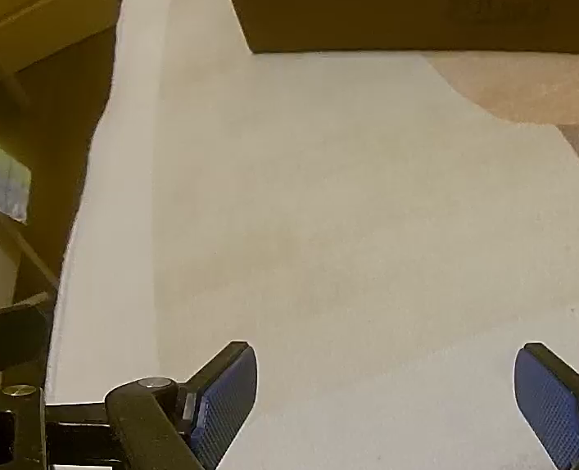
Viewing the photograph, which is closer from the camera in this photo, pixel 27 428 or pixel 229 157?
pixel 27 428

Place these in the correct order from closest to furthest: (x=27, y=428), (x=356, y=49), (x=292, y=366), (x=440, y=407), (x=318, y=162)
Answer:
(x=27, y=428) → (x=440, y=407) → (x=292, y=366) → (x=318, y=162) → (x=356, y=49)

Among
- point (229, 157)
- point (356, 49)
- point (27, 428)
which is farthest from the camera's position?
point (356, 49)

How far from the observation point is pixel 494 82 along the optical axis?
47.1 centimetres

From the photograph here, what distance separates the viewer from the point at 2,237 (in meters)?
0.974

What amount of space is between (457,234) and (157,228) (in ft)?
0.762

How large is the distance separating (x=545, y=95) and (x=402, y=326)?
0.231 metres

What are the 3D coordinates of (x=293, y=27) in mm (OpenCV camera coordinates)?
(0, -199, 568)

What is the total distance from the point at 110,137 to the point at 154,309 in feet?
0.822

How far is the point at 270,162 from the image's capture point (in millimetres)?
486

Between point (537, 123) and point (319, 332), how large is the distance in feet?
0.741

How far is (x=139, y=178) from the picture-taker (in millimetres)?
532

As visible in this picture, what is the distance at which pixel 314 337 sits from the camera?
36.1 cm

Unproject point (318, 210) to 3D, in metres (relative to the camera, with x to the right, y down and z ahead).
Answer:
(0.021, -0.017, 0.433)

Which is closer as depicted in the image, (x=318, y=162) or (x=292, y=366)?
(x=292, y=366)

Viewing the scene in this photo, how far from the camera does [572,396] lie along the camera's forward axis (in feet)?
0.307

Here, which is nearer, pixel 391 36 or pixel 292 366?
pixel 292 366

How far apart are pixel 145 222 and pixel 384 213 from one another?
0.642 feet

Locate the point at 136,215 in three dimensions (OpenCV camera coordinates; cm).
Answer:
(-12.7, -1.5, 49.7)

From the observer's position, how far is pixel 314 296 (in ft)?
1.256

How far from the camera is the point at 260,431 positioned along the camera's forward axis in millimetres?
330

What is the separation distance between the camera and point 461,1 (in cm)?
47.4

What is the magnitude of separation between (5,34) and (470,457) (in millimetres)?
2286
